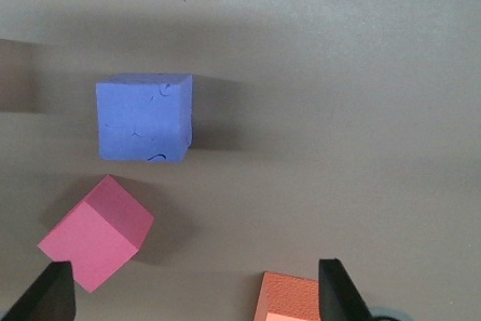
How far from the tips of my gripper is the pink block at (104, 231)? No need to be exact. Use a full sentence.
The straight-line distance between the gripper tips and the pink block at (104, 231) is 0.19 m.
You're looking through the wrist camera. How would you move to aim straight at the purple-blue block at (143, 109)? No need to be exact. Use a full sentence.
To face the purple-blue block at (143, 109) head-on, the hand should translate 0.05 m to the left and 0.05 m up.
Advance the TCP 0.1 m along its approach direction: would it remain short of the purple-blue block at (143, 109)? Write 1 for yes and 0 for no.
1
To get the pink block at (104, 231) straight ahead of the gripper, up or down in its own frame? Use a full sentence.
In the gripper frame, the vertical direction toward the pink block at (104, 231) is down.
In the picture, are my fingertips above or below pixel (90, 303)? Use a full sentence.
In the picture, the fingertips are above pixel (90, 303).
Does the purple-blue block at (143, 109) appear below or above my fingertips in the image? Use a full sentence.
The purple-blue block at (143, 109) appears above the fingertips in the image.
